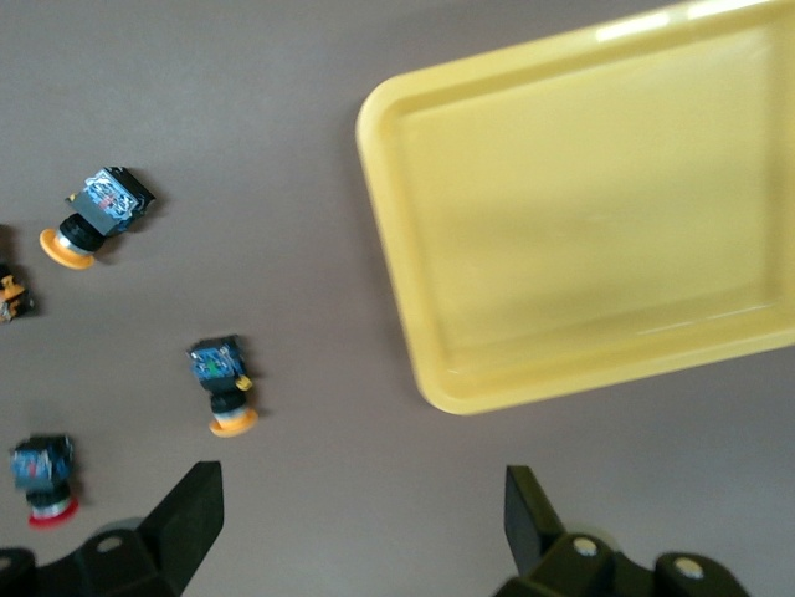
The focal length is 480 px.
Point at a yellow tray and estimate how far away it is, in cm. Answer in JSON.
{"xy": [598, 210], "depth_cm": 37.6}
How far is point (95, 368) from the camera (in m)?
0.415
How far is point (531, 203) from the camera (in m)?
0.374
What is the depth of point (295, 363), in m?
0.415
